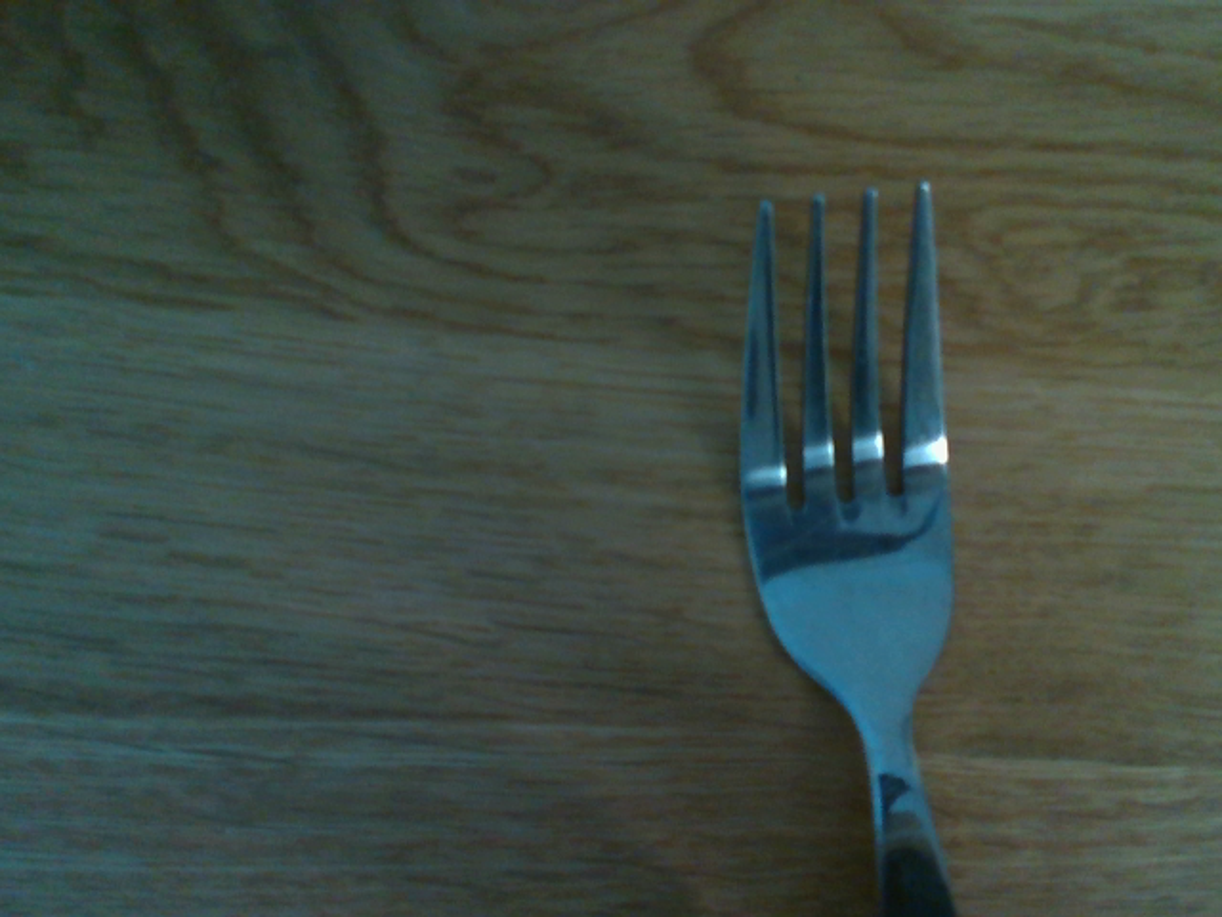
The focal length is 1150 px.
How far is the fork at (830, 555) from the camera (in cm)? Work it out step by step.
True size ≈ 2.6 cm
Opposite edges: (752, 560), (951, 549)
Size in pixels = sqrt((951 - 752)^2 + (560 - 549)^2) = 199 px
Depth = focal length * true size / size in pixels = 1150 * 2.6 / 199 = 15.0 cm
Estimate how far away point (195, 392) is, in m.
0.16
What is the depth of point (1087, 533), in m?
0.16
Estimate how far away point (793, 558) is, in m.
0.15
